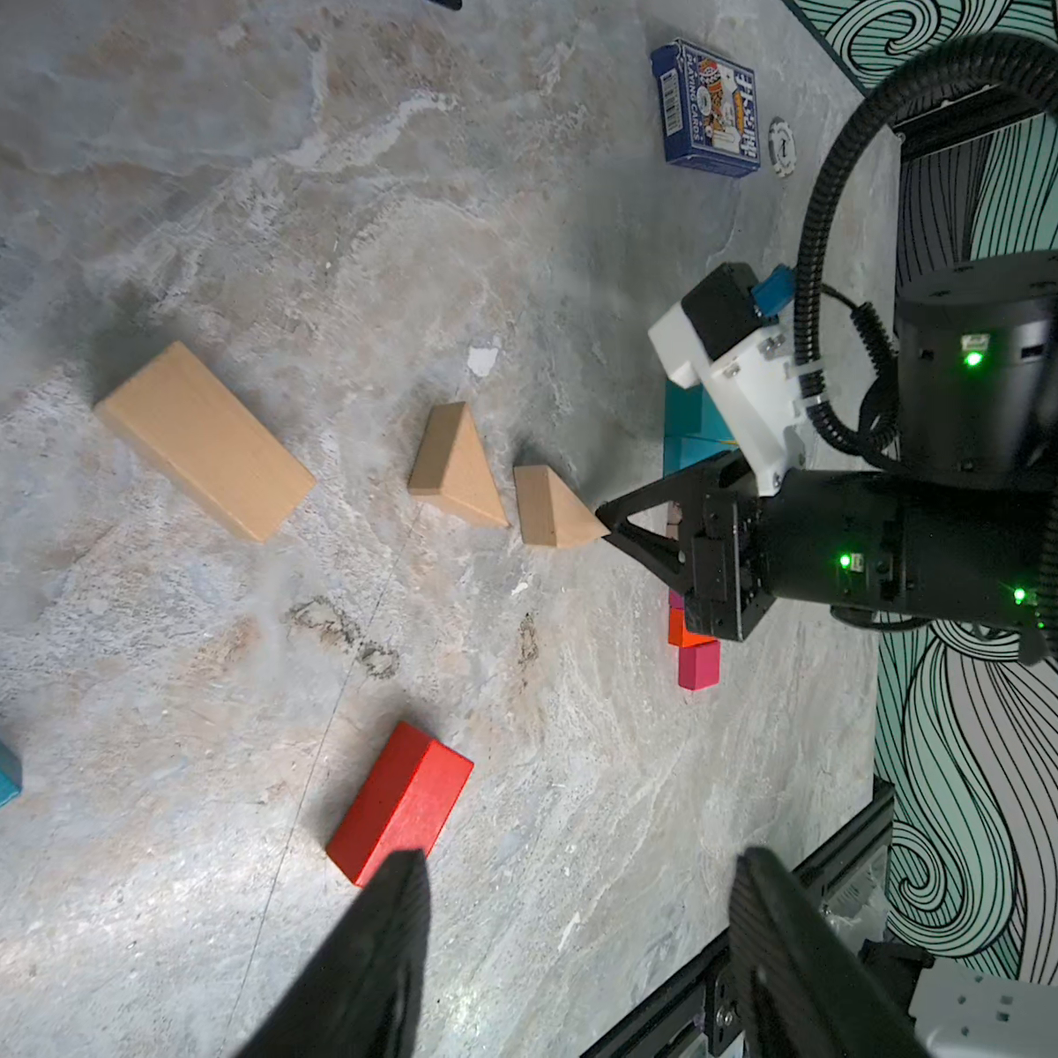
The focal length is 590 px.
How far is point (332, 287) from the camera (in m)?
0.245
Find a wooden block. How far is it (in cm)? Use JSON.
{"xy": [190, 428], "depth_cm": 18.9}
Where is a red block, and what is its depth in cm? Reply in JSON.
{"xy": [396, 817], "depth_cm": 24.6}
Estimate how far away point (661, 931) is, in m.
0.425
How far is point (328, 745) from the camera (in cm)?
25.3
